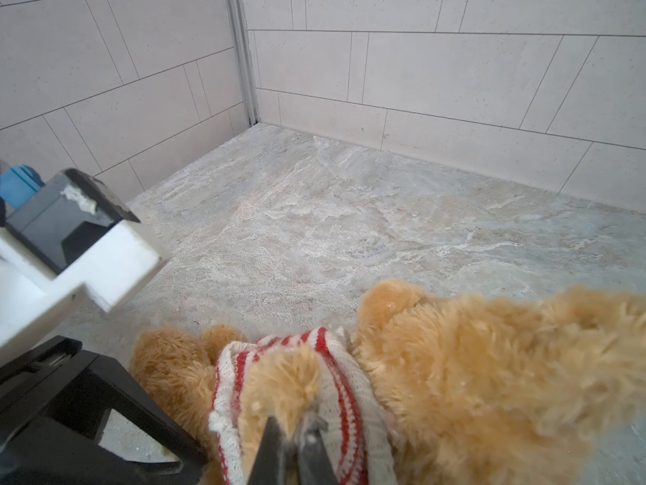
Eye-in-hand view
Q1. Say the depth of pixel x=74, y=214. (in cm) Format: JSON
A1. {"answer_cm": 9.0}

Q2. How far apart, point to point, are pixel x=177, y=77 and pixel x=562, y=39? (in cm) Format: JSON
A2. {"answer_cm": 69.6}

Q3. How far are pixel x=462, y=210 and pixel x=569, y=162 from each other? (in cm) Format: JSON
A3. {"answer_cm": 19.0}

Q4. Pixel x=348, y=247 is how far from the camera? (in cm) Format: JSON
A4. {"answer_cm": 43.7}

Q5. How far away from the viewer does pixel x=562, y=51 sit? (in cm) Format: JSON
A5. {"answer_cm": 46.6}

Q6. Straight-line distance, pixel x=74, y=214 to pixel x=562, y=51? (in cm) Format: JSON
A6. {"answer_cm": 62.0}

